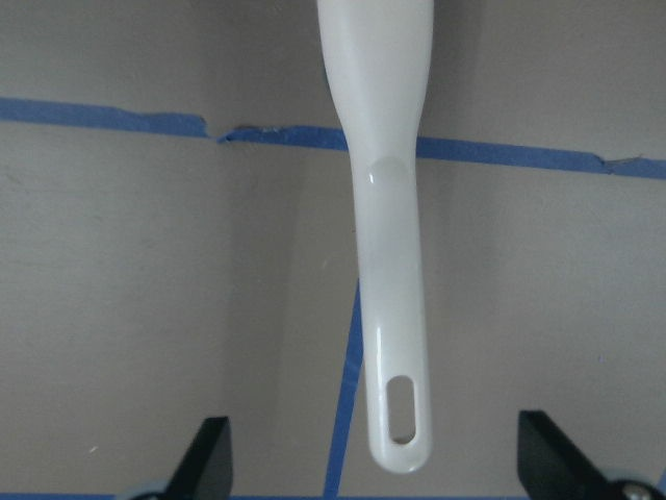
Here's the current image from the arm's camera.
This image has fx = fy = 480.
Which of the two, point (282, 72) or point (617, 423), is further from the camera?
Point (617, 423)

Which of the two, point (222, 324) or point (150, 68), is further from the camera?
Point (222, 324)

Tell me how far into the scene point (298, 105) sits, measured from the camera.
About 21.4 cm

Guess how far point (224, 66) is from the lens.
About 20.5 cm

Depth of point (428, 451) from the viewer?
About 18.7 cm

What distance separates point (617, 423) from point (282, 72)?
About 29.7 cm

What's the as-the-crow-flies distance from point (428, 451) to point (150, 68)?
About 19.2 cm

